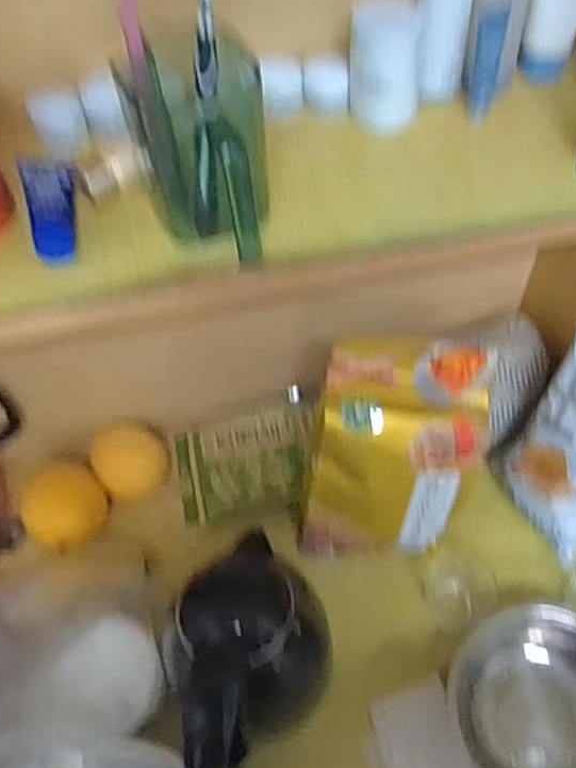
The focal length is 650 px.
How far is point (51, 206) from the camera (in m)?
0.399
